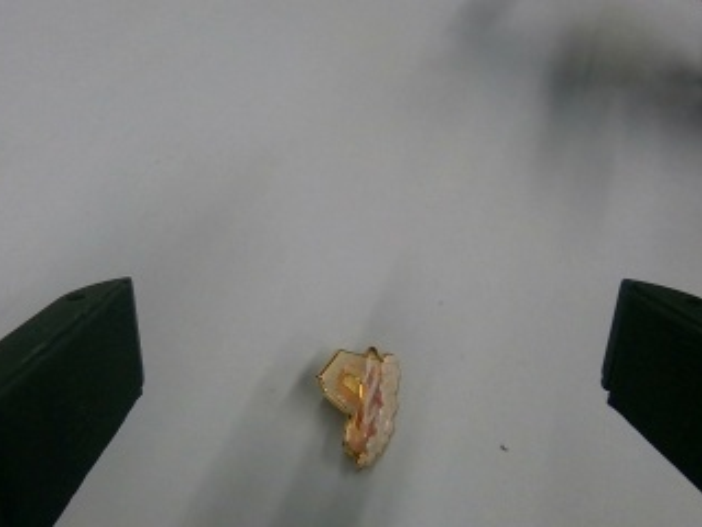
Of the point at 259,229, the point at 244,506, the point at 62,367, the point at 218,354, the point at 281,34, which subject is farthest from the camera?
the point at 281,34

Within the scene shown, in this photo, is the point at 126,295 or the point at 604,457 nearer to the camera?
the point at 126,295

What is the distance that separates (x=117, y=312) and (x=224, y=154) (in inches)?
5.44

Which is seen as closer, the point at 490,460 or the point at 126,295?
the point at 126,295

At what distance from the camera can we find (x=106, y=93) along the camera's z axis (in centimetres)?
20.6

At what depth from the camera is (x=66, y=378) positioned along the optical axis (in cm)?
6.5

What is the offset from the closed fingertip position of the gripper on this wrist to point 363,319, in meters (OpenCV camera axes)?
(0.000, 0.013, 0.061)

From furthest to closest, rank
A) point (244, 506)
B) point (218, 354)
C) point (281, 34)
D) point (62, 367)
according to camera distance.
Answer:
1. point (281, 34)
2. point (218, 354)
3. point (244, 506)
4. point (62, 367)

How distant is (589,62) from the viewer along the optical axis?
311mm

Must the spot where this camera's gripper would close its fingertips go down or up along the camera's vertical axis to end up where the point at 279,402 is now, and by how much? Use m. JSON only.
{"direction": "down", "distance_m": 0.037}

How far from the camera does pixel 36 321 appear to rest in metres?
0.069

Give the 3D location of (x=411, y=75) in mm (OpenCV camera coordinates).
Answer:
(33, -103, 262)

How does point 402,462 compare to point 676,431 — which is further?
point 402,462

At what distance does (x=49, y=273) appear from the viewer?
6.19 inches

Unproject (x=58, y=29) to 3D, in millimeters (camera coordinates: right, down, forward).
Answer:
(-141, -113, 222)

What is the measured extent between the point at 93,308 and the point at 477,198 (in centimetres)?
18.4

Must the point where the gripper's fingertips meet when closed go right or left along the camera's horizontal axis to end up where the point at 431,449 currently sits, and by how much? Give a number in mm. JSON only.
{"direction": "right", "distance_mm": 22}

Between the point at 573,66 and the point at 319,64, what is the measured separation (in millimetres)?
167

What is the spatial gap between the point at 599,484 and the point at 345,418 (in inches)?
3.50

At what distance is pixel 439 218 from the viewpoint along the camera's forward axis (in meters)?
0.211

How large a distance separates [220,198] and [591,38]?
0.287 m

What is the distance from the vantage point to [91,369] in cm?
7.0

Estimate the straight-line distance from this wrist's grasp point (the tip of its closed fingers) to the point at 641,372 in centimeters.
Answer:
5.6

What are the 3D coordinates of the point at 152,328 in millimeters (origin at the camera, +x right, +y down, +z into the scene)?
(-66, 22, 155)

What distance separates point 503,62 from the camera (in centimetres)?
29.0

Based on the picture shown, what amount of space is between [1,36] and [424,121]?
204 millimetres

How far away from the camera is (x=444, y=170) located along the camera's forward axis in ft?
0.749
